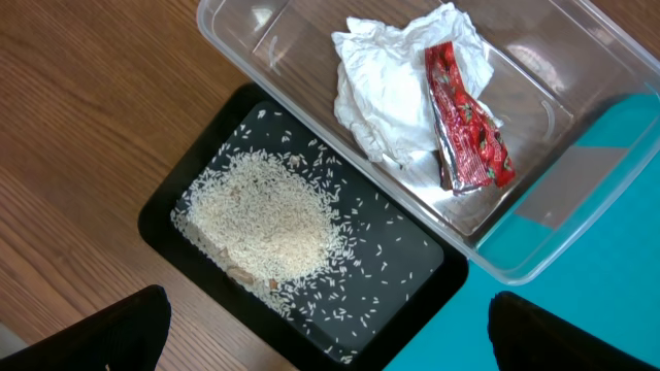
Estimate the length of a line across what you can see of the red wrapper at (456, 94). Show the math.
Real span ≈ 12.9 cm
Edges: (440, 44), (485, 186)
Span in the image = √((485 − 440)² + (186 − 44)²) = 149 px
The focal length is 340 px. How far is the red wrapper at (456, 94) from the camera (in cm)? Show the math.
Distance from the camera = focal length × real span ÷ span in the image = 340 × 12.9 ÷ 149 = 29.4 cm
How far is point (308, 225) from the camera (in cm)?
34.5
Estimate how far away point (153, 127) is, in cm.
34.6
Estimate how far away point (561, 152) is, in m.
0.325
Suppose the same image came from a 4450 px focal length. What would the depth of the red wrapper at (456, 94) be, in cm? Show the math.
Distance from the camera = focal length × real span ÷ span in the image = 4450 × 12.9 ÷ 149 = 385.3 cm
